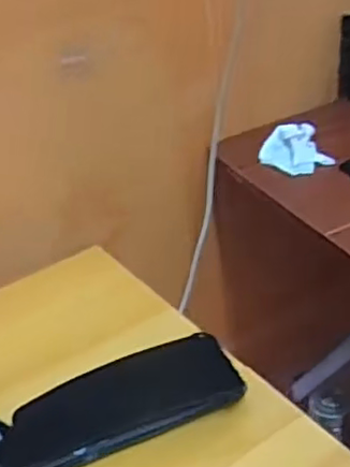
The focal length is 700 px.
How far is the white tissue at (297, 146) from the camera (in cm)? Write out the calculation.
Opposite edges: (258, 160), (335, 160)
Physical size ~ 10.1 cm
Size in the image = 335 - 258 = 77 px
Depth = focal length * physical size / size in the image = 700 * 10.1 / 77 = 91.8 cm
